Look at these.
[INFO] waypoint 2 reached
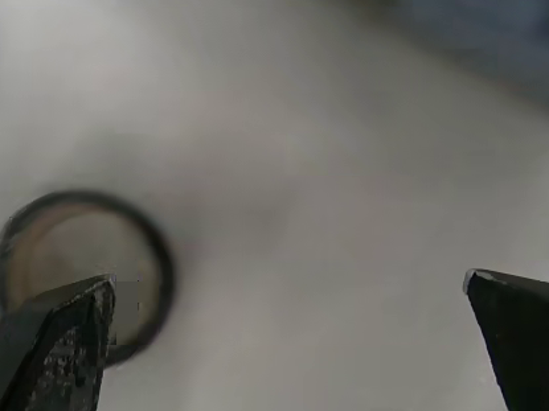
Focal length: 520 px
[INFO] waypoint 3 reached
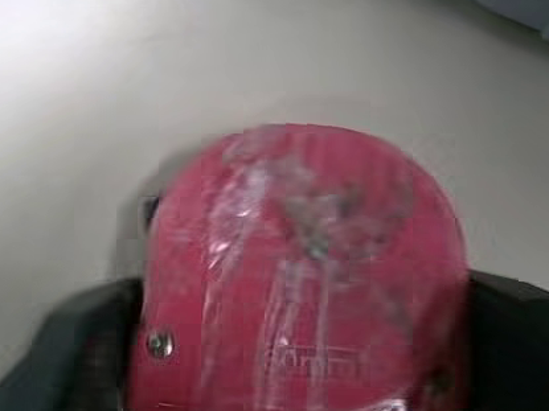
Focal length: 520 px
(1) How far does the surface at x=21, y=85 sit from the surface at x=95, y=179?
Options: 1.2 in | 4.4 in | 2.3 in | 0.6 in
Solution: 1.2 in
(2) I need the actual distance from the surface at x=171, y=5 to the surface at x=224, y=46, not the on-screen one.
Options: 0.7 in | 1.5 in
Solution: 0.7 in
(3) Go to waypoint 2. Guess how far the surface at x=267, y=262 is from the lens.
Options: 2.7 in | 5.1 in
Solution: 5.1 in
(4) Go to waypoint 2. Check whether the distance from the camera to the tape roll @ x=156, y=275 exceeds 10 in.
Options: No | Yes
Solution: No
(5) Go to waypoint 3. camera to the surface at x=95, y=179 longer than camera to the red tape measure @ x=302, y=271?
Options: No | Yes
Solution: Yes
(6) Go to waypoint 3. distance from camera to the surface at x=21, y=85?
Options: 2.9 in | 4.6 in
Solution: 4.6 in
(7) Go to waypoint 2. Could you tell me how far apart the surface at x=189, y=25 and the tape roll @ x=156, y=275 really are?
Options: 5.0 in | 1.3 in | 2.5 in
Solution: 2.5 in
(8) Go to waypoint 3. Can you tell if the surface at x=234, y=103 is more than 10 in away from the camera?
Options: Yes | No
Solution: No
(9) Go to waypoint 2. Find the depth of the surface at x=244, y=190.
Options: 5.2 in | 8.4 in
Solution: 5.2 in
